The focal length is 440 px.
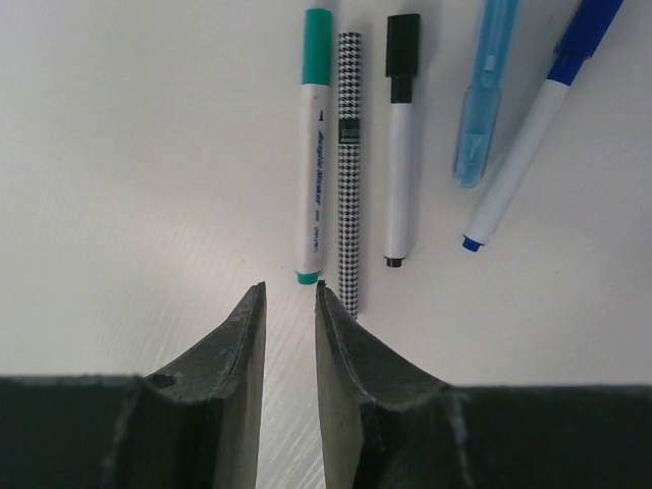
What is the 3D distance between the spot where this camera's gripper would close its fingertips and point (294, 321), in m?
0.083

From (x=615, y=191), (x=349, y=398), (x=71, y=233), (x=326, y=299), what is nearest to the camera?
(x=349, y=398)

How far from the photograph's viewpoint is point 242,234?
0.225m

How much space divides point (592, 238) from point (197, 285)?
0.189 meters

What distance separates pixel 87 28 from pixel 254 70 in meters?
0.101

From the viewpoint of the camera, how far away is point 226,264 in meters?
0.233

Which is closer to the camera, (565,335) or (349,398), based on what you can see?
(349,398)

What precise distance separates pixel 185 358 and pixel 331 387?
0.030m

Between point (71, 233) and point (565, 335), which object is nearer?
point (565, 335)

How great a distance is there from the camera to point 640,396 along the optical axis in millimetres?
36

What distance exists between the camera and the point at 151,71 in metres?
0.218

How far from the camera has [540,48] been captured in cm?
17.1

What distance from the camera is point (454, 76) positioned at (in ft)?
0.595

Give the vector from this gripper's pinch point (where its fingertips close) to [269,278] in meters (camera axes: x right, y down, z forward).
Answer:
(-0.018, 0.001, 0.078)

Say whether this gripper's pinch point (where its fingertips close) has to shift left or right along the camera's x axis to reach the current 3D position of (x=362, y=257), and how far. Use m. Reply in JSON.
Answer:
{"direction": "right", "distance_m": 0.029}

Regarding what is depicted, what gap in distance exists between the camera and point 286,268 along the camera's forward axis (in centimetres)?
22.3

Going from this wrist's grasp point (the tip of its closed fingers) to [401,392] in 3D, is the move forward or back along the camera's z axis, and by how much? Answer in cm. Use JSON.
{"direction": "back", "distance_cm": 8.1}

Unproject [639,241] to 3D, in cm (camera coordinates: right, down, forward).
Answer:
(12.1, -0.1, 17.8)

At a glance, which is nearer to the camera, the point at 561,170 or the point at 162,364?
the point at 561,170

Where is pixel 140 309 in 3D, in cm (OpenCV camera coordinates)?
(-11.2, 3.9, 25.7)

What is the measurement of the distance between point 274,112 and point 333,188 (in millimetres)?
46

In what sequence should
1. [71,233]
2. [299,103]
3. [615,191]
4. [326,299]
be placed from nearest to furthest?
[326,299], [615,191], [299,103], [71,233]

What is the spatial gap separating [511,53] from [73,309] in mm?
280

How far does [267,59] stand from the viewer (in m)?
0.201

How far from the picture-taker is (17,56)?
0.786 ft

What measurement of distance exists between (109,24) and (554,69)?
0.684 feet

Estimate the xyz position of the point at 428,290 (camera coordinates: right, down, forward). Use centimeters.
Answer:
(4.7, 2.1, 20.5)
